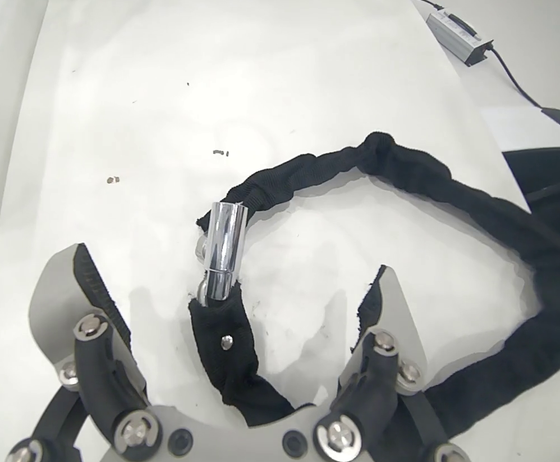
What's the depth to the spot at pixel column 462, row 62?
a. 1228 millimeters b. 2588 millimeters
a
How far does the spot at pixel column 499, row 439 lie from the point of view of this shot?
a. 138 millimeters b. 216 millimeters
a
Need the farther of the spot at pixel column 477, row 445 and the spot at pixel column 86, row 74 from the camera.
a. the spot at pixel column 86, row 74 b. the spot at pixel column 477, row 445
a
